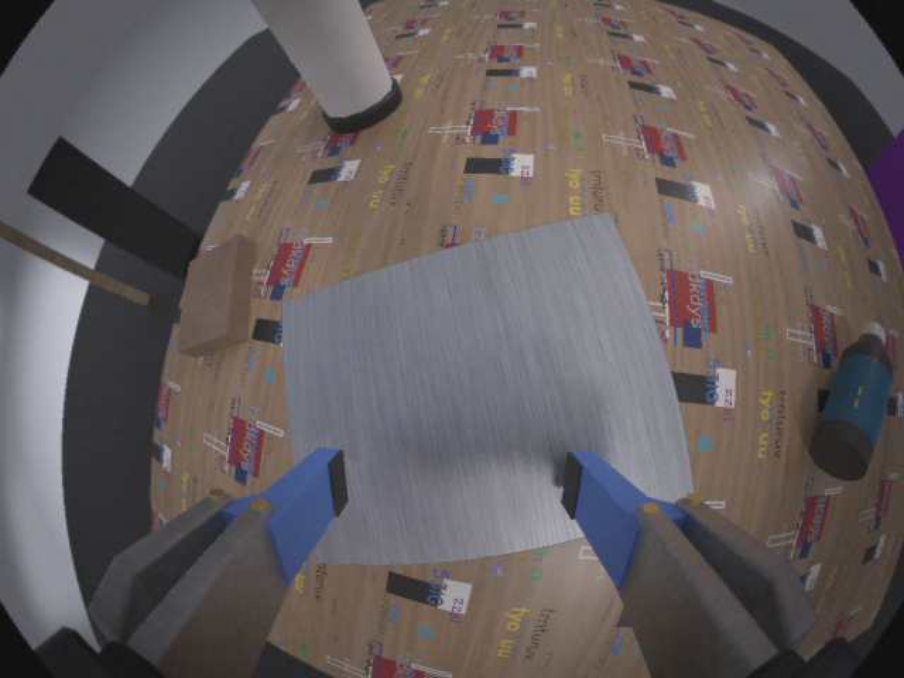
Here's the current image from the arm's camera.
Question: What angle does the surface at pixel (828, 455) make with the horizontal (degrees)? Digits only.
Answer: 90

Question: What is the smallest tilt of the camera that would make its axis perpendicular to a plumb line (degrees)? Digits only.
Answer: 72

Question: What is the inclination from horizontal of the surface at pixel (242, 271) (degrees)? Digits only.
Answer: 90

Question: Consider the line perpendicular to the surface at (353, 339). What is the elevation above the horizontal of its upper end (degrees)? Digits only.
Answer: 90

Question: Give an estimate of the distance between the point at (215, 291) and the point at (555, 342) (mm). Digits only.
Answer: 271

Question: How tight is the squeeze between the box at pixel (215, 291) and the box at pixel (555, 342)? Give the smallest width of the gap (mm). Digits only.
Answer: 78

